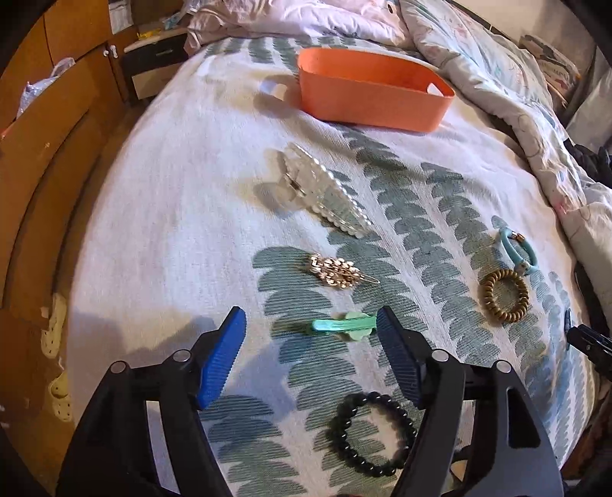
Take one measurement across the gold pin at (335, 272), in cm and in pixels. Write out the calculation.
True size ≈ 5.5 cm
Endpoints: (306, 266), (378, 281)
Size in the image = √((378 − 306)² + (281 − 266)²) = 74 px
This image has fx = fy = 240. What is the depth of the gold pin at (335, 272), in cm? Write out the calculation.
Distance from the camera = focal length × true size / size in the image = 240 × 5.5 / 74 = 17.8 cm
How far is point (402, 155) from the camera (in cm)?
21.8
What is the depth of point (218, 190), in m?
0.183
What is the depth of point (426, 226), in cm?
20.1
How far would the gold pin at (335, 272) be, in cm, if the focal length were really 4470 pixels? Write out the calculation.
Distance from the camera = focal length × true size / size in the image = 4470 × 5.5 / 74 = 332.2 cm
